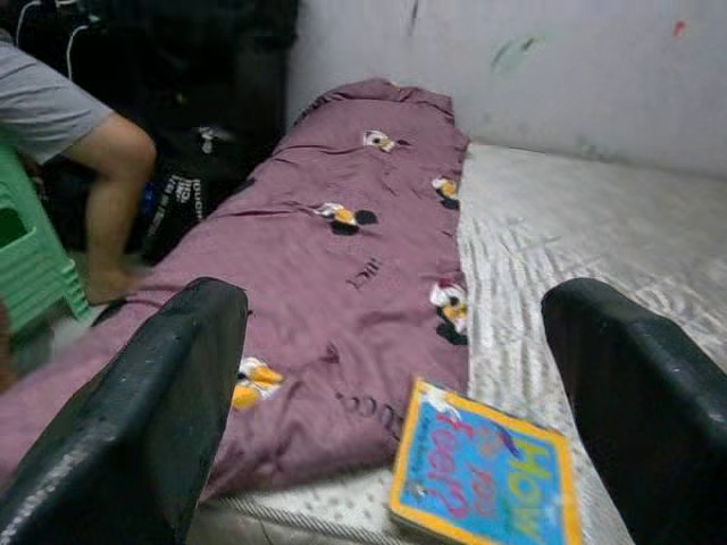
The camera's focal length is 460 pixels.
The 3D distance between the surface at (99, 161) and the surface at (673, 283) comes to 118 cm.
The range from the camera to the surface at (222, 328) is 9 cm.
The surface at (650, 380) and the surface at (500, 72) are 151 cm apart.
